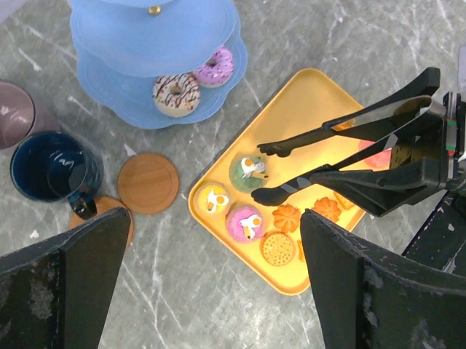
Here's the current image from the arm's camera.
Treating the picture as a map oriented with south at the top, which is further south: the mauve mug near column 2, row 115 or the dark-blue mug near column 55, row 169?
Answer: the mauve mug
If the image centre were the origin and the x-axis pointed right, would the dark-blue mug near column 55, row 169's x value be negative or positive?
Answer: negative
